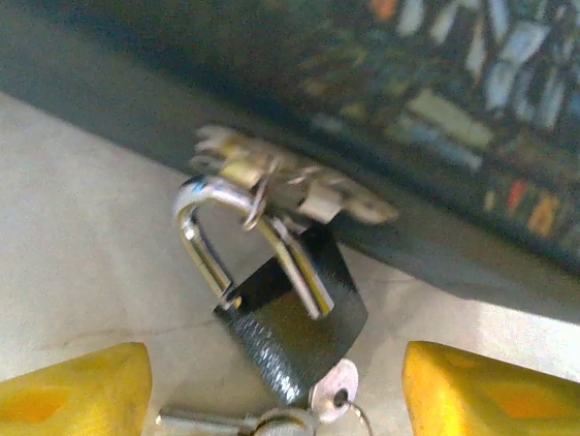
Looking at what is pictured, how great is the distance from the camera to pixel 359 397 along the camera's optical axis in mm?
113

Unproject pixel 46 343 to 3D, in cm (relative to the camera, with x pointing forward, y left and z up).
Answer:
(9.1, 5.6, -2.9)

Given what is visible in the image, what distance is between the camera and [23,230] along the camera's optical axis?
90mm

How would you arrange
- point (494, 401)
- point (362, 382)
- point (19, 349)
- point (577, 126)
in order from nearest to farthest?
point (577, 126)
point (494, 401)
point (19, 349)
point (362, 382)

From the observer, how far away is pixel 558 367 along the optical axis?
132mm

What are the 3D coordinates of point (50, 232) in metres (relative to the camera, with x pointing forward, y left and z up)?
(0.092, 0.056, -0.004)

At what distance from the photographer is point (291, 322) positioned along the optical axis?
0.087 metres

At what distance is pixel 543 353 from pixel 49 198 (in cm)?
14.9

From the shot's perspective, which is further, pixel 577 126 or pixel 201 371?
pixel 201 371

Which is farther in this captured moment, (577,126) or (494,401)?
(494,401)

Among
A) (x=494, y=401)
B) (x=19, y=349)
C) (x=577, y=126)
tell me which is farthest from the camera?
(x=19, y=349)

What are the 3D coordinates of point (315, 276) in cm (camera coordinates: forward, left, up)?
(7.0, -0.4, -1.0)

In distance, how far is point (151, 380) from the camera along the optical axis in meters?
0.094

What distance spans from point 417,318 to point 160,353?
7.1 cm

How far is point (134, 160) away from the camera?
9.7cm

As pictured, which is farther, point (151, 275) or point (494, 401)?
point (151, 275)

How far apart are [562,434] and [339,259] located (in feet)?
0.165

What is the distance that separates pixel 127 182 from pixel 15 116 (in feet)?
0.095

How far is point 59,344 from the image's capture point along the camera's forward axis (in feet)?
0.302

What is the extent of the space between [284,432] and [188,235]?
64 millimetres

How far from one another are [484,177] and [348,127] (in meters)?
0.013

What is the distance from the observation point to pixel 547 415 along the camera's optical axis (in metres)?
0.069

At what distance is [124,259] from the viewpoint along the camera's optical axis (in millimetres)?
96
